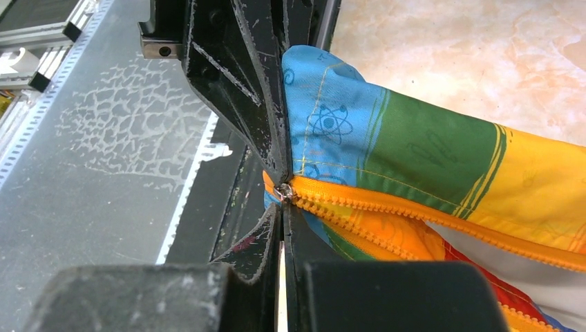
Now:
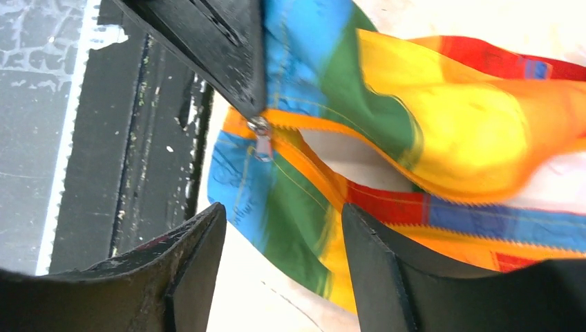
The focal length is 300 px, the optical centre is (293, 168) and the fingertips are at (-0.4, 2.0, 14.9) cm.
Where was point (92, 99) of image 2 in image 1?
[196, 199]
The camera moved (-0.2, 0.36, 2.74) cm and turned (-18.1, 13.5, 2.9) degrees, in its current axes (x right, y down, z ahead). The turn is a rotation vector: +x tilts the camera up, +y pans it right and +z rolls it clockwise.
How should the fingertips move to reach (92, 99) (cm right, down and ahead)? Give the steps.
In image 1: (196, 199)
Lens distortion: small, but the parallax is too slight for a reliable depth
Depth ~ 26.6 cm
Right of the camera ~ -18.1 cm
Down from the camera ~ -6.2 cm
Offset = (right, down, depth) - fingertips = (-18.1, -6.2, 26.6) - (-0.4, 2.0, 14.9) = (-17.7, -8.2, 11.7) cm
Is that point where the fingertips would close? no
